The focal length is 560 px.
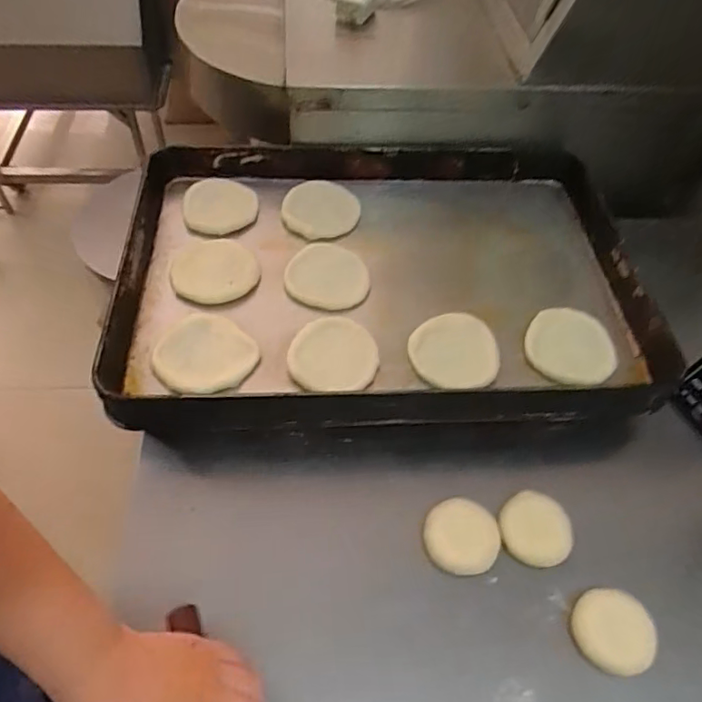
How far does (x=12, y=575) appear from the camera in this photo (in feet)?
1.125

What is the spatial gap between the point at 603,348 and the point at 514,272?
0.141m

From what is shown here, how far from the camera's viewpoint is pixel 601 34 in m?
0.698

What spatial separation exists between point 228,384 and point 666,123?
676 mm

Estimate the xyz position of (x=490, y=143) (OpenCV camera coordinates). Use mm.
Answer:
(197, -292, 791)

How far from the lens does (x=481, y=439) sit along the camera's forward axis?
0.637 meters

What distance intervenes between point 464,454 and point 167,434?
335 mm

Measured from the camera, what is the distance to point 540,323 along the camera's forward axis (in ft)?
2.142

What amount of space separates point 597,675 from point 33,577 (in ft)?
1.509

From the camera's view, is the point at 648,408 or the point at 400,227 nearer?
the point at 648,408

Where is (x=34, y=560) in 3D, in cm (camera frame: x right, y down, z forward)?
(-20.1, 13.3, 35.4)

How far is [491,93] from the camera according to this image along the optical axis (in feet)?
2.432

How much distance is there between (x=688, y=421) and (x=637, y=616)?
249 mm

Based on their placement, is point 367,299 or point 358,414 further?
point 367,299

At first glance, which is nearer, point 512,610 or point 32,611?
point 32,611

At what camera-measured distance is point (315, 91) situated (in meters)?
0.716

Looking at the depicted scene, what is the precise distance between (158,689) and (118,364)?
32.5 centimetres

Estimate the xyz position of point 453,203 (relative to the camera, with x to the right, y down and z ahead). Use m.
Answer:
(0.149, -0.214, 0.814)

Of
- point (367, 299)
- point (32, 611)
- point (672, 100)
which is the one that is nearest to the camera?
point (32, 611)

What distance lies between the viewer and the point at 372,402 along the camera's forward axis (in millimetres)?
551

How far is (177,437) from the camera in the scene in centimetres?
59.1

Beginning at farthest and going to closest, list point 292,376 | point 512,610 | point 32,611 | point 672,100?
1. point 672,100
2. point 292,376
3. point 512,610
4. point 32,611

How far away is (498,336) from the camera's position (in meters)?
0.645
